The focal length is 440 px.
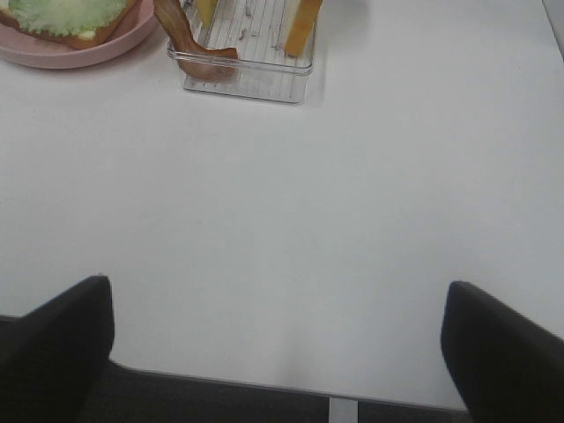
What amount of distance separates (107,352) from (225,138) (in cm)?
30.4

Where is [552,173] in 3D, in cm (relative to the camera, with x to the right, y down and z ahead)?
(24.8, -2.0, 40.8)

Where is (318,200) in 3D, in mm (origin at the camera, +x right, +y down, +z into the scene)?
(31, 5, 377)

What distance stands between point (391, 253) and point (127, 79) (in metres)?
0.30

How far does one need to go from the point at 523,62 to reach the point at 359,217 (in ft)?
0.92

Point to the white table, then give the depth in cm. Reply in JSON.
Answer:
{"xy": [352, 176], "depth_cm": 39.2}

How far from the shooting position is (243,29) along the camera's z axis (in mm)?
484

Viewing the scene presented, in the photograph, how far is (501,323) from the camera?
95 mm

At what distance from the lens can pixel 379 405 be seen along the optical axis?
302 mm

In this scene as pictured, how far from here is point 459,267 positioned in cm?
35.3

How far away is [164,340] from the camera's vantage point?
0.31 m

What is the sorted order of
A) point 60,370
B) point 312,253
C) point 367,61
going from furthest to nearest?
1. point 367,61
2. point 312,253
3. point 60,370

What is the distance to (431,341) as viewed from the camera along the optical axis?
0.32 m

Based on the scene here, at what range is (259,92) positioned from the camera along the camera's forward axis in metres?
0.42

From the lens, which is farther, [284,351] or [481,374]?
[284,351]

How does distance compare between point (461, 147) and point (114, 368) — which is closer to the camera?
point (114, 368)

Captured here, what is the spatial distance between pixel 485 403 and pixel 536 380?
0.02 m

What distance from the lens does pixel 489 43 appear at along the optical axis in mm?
497
